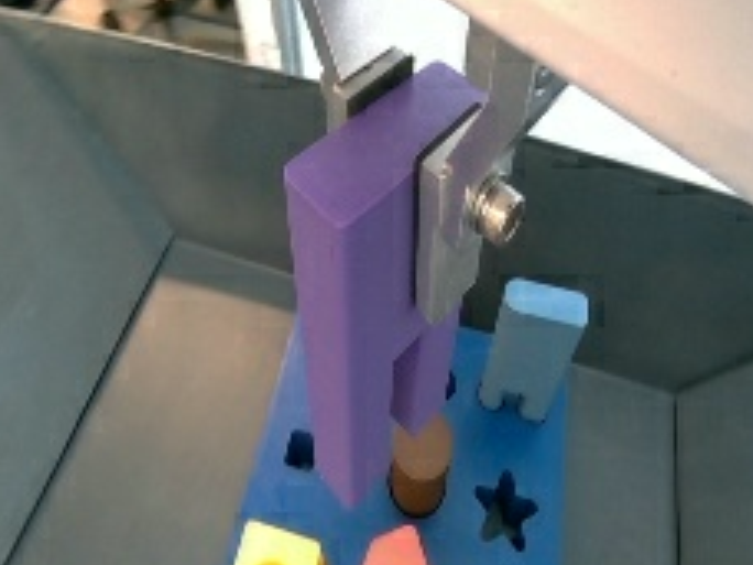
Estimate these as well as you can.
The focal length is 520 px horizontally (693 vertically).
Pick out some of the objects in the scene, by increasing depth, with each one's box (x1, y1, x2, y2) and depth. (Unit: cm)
- light blue block: [479, 278, 588, 420], 33.2 cm
- brown cylinder block: [390, 416, 452, 519], 33.4 cm

